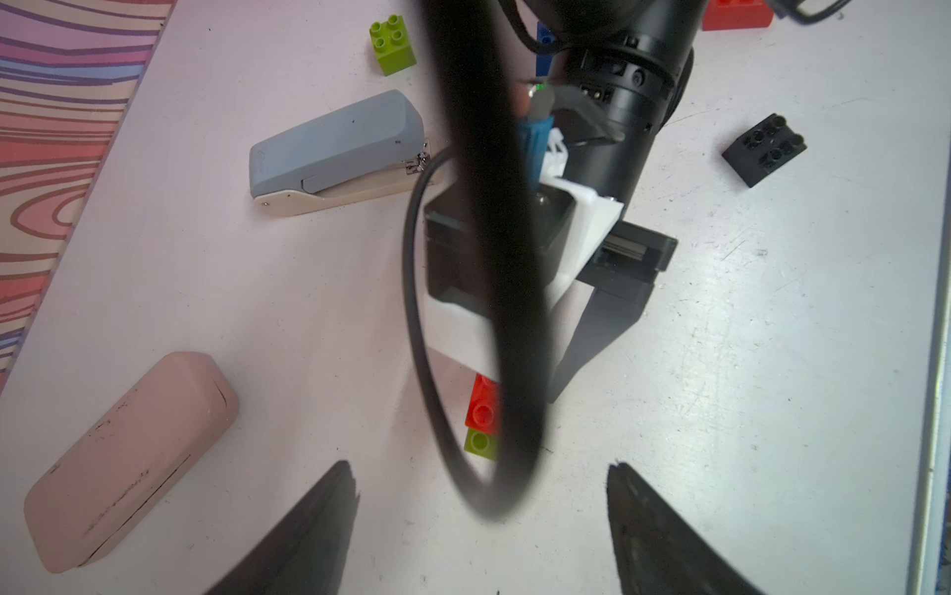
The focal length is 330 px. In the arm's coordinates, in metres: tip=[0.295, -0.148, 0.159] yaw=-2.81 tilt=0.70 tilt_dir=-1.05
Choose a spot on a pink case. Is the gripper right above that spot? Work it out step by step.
Pink case: at (129, 464)
Going straight down, the gripper lands at: (509, 415)
Gap right in the image: about -0.275 m
Gap up in the image: about -0.031 m
Image right, in the arm's axes = (cos(yaw), sin(yaw)) = (cos(-2.81), sin(-2.81)) = (-0.946, -0.326)
Image up, in the arm's axes = (-sin(yaw), cos(yaw)) = (0.326, -0.946)
Move = gap right * image right + gap up * image up = -0.275 * (-0.946, -0.326) + (-0.031) * (0.326, -0.946) = (0.250, 0.119) m
New position = tip + move = (0.295, -0.148) + (0.250, 0.119) = (0.545, -0.029) m
Distance to move = sqrt(0.250^2 + 0.119^2) = 0.277 m
Lined up (within 0.02 m)? 0.277 >= 0.02, so no
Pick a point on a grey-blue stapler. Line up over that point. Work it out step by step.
Grey-blue stapler: at (335, 149)
Going straight down, the gripper lands at: (509, 415)
Gap right in the image: about -0.112 m
Gap up in the image: about 0.171 m
Image right, in the arm's axes = (cos(yaw), sin(yaw)) = (cos(-2.81), sin(-2.81)) = (-0.946, -0.326)
Image up, in the arm's axes = (-sin(yaw), cos(yaw)) = (0.326, -0.946)
Move = gap right * image right + gap up * image up = -0.112 * (-0.946, -0.326) + 0.171 * (0.326, -0.946) = (0.162, -0.125) m
New position = tip + move = (0.295, -0.148) + (0.162, -0.125) = (0.457, -0.273) m
Distance to move = sqrt(0.162^2 + (-0.125)^2) = 0.205 m
Already lined up (within 0.02 m)? 0.205 >= 0.02, so no
